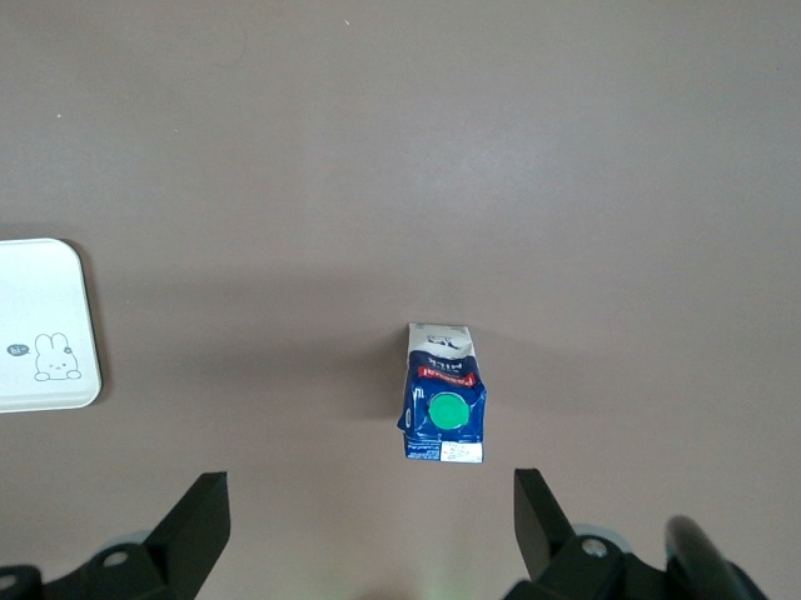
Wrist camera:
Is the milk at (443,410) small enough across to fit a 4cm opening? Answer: No
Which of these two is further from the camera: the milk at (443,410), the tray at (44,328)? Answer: tray
